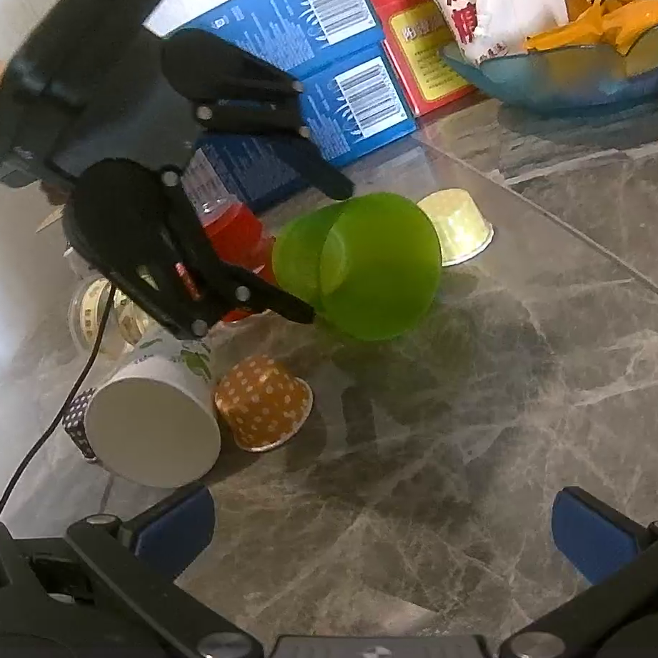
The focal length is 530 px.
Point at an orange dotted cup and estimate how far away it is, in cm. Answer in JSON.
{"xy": [265, 405], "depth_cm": 25.0}
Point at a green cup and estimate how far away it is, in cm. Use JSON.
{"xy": [364, 260], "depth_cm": 25.6}
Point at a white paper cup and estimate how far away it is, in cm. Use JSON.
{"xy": [149, 421], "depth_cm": 24.2}
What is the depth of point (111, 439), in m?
0.24
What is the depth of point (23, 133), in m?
0.14
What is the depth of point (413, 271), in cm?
27.1
